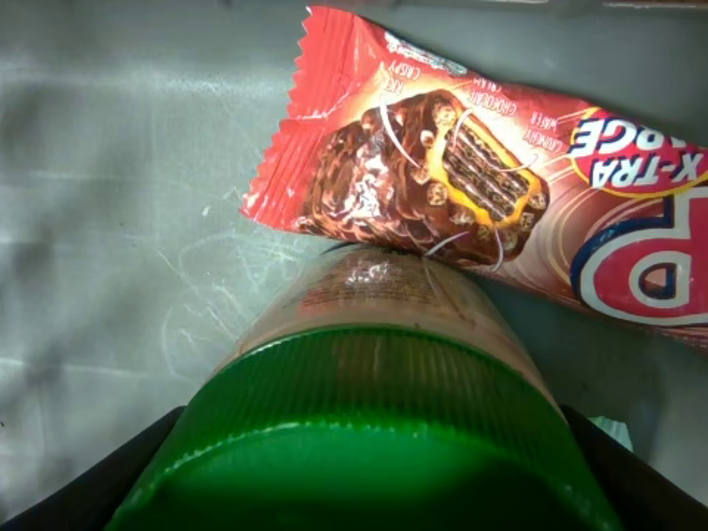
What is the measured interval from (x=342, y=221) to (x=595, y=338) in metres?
0.07

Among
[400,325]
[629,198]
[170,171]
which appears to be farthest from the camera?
[170,171]

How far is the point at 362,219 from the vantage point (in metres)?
0.11

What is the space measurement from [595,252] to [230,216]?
9.0 cm

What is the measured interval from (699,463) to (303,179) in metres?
0.13

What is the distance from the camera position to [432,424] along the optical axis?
53mm

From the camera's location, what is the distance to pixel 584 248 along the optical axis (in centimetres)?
10.5

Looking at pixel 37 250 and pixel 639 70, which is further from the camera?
pixel 37 250

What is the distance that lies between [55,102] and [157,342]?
0.230 ft

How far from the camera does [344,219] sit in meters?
0.11

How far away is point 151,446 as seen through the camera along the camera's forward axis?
0.08 m

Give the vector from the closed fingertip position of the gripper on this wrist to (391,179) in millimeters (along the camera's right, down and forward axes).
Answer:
(9, -53, 12)

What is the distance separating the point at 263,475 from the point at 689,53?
0.416 ft

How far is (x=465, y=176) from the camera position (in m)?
0.11

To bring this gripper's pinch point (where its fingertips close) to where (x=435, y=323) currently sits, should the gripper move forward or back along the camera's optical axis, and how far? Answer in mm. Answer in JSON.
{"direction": "back", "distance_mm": 22}

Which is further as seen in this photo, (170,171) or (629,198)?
(170,171)

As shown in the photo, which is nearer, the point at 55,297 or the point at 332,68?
the point at 332,68

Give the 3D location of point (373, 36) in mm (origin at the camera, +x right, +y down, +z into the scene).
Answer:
(4, -51, 106)

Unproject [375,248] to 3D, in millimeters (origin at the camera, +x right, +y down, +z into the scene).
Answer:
(5, -4, 113)

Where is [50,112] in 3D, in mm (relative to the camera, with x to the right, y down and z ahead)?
(-80, -40, 126)

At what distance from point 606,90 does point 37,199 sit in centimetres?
15.1

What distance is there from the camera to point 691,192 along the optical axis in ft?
0.34

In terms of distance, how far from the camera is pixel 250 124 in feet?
0.40

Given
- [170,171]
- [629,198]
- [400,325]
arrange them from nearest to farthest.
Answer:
[400,325]
[629,198]
[170,171]

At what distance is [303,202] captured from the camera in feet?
0.37

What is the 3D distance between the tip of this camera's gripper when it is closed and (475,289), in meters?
0.04

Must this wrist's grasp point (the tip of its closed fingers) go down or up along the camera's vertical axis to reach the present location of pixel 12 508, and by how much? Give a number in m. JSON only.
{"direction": "down", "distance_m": 0.047}
